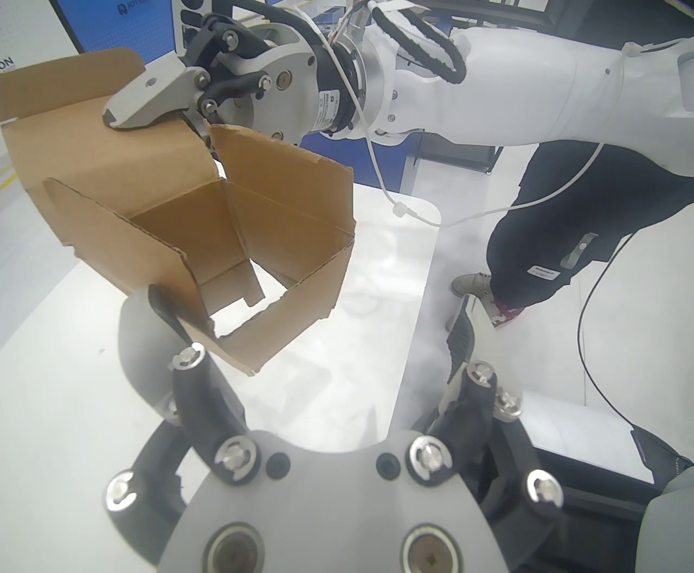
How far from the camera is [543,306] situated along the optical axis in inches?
45.94

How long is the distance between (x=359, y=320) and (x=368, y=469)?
32.6 centimetres

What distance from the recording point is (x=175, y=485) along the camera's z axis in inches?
2.74

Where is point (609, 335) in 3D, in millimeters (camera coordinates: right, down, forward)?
(1206, 216, 1075)

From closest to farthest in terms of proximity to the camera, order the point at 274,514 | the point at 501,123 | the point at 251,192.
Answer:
1. the point at 274,514
2. the point at 251,192
3. the point at 501,123

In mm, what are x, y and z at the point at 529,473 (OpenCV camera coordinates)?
(51, 49, 64)

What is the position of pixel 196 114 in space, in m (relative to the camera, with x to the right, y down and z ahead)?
(-0.079, -0.096, 0.140)

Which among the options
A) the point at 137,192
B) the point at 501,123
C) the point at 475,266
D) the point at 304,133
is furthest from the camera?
the point at 475,266

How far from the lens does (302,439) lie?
0.991ft

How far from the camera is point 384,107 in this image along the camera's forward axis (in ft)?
0.700

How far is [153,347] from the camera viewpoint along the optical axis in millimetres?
81

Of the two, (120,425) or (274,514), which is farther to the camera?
(120,425)

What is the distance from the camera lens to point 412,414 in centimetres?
93.9

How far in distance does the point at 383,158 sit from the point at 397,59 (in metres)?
0.365

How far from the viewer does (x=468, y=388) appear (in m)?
0.079

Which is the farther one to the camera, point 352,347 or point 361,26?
point 352,347

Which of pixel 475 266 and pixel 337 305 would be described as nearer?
pixel 337 305

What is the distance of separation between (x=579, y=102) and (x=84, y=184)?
1.247ft

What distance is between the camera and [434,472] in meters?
0.054

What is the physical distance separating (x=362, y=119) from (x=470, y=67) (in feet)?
0.328

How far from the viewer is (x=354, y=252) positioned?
1.466 feet

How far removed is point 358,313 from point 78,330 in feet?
1.433

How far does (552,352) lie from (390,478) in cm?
134.7
